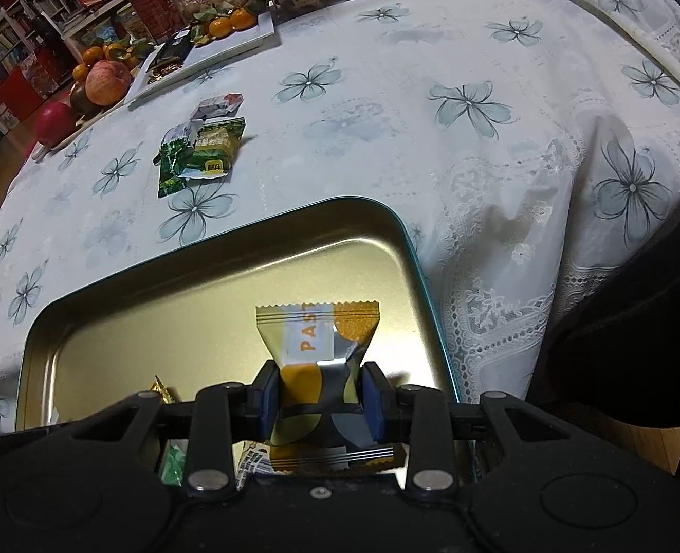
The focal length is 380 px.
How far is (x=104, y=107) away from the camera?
0.536 m

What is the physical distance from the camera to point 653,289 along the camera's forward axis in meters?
0.141

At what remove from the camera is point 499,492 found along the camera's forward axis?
51 millimetres

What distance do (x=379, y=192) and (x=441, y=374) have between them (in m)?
0.141

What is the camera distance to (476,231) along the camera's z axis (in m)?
0.227

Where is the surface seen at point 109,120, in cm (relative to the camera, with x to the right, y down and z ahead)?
(-35.9, -24.7, 48.9)

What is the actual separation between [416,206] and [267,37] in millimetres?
411

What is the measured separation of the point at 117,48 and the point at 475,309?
2.433ft

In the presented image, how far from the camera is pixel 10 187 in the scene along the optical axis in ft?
1.740

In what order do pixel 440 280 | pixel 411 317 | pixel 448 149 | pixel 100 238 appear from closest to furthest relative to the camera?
pixel 411 317 → pixel 440 280 → pixel 448 149 → pixel 100 238

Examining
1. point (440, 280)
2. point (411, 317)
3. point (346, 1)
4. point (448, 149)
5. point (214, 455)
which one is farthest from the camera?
point (346, 1)

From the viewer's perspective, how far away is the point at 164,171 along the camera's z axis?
1.083ft

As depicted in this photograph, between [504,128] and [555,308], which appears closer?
[555,308]

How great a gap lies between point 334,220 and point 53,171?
53.6 centimetres

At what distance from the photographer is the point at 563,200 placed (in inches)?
8.26

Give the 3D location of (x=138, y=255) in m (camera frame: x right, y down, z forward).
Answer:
(-0.178, -0.019, 0.305)

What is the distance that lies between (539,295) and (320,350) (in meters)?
0.149

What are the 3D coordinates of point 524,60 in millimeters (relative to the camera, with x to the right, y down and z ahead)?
(189, -217, 311)

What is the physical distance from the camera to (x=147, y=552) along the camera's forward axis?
0.036 metres

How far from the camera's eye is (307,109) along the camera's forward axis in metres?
0.345

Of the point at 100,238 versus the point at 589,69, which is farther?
the point at 100,238

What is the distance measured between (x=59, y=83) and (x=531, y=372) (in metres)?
3.146

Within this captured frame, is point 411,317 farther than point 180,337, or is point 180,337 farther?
point 180,337
